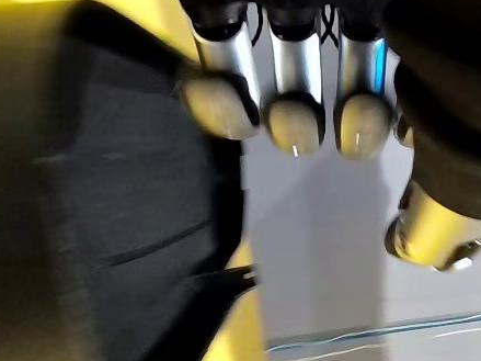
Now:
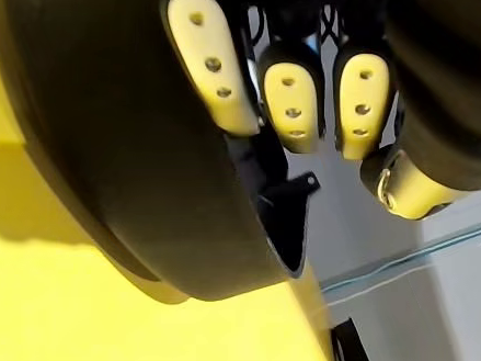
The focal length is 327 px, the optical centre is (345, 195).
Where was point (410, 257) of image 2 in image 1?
[367, 333]
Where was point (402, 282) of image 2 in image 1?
[353, 357]
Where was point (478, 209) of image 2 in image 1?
[441, 299]
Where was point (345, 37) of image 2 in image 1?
on the gripper
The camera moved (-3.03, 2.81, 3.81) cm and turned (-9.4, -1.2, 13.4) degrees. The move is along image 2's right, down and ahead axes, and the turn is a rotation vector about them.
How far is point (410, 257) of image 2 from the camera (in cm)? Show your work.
Match in image 1: (367, 333)
Lens distortion: small
With the camera's turn undone = (367, 333) rotated by (9.4, 1.2, -13.4) degrees = (396, 265)
Shift in x = 396 - 410 = -14 px
Pixels from centre = 396 - 345 = 51 px
Depth = (focal length × move right - pixels from centre × move ahead) / shift = (327 × (-3.03) - 51 × 3.81) / (-14) = (-990.81 - 194.31) / (-14) = -1185.12 / (-14) = 84.7 cm
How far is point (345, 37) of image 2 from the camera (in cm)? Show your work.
Match in image 1: it moves with the camera, so can't triangulate
Depth ≈ 7.5 cm
